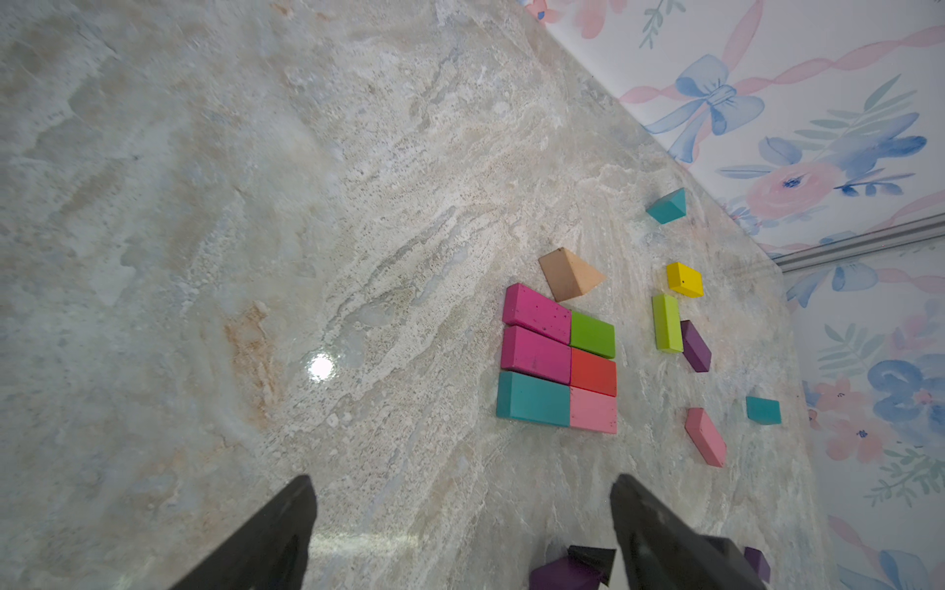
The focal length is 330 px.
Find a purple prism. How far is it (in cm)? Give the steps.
Position in the image: (697, 353)
Edges: (680, 328), (708, 370)
Span in the image = √((708 − 680)² + (370 − 328)²) = 50 px
True span ≈ 6.3 cm
Distance from the camera = focal length × true span / span in the image = 330 × 6.3 / 50 = 41.6 cm
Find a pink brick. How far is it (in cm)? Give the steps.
Position in the image: (533, 312)
Edges: (533, 331), (544, 297)
Span in the image = √((544 − 533)² + (331 − 297)²) = 36 px
True span ≈ 2.8 cm
Distance from the camera = focal length × true span / span in the image = 330 × 2.8 / 36 = 25.7 cm
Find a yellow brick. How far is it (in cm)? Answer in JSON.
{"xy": [684, 277], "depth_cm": 41.2}
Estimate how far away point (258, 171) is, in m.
0.181
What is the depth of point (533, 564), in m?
0.227
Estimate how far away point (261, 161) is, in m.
0.183
